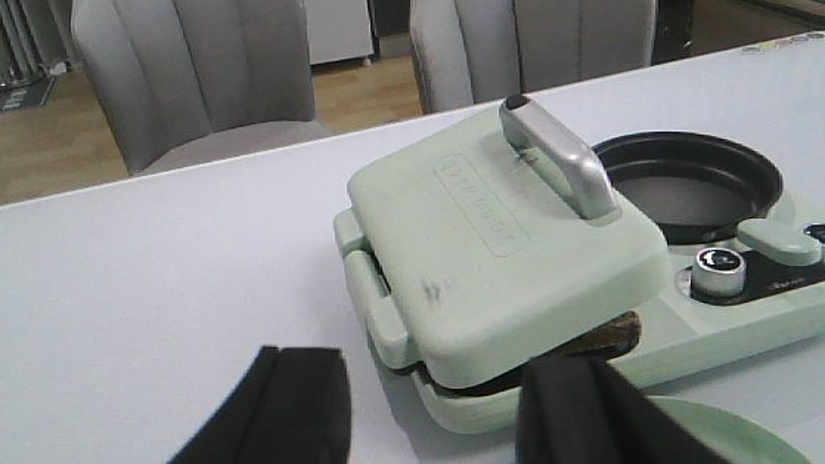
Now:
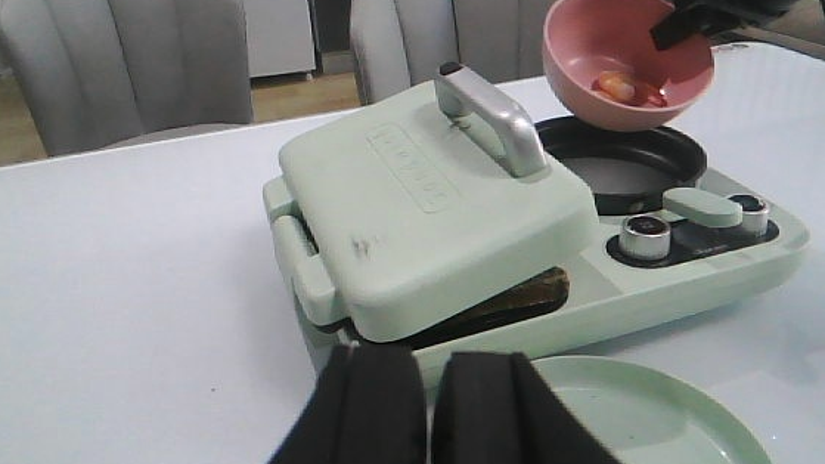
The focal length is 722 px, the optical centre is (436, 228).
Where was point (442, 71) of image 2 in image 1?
[507, 105]
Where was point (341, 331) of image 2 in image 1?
[414, 374]
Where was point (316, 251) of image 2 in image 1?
[388, 292]
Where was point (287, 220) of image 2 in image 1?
[358, 256]
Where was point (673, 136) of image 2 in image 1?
[747, 155]
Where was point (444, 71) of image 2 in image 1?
[510, 105]
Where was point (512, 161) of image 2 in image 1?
[581, 202]
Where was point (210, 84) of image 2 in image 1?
[273, 83]
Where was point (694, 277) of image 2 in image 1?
[770, 314]
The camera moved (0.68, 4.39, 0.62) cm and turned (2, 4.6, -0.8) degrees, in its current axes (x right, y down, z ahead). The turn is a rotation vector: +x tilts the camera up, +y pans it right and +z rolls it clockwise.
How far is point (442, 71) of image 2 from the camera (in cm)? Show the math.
In image 1: (507, 105)
Lens distortion: small
Without the rotation = (507, 105) rotated by (-2, -4.6, 0.8) degrees = (450, 132)
Parallax in y = 132 - 71 = 61 px
Pixels from centre = 132 - 228 = -96 px
Depth = (focal length * move down - pixels from centre * move ahead) / parallax = (722 * 4.39 - (-96) * 0.62) / 61 = (3169.58 - (-59.52)) / 61 = 3229.1 / 61 = 52.9 cm
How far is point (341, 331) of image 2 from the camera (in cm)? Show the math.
In image 1: (414, 374)
Lens distortion: small
Without the rotation = (414, 374) rotated by (-2, -4.6, 0.8) degrees = (353, 401)
Parallax in y = 401 - 331 = 70 px
Pixels from centre = 401 - 228 = 173 px
Depth = (focal length * move down - pixels from centre * move ahead) / parallax = (722 * 4.39 - 173 * 0.62) / 70 = (3169.58 - 107.26) / 70 = 3062.32 / 70 = 43.7 cm
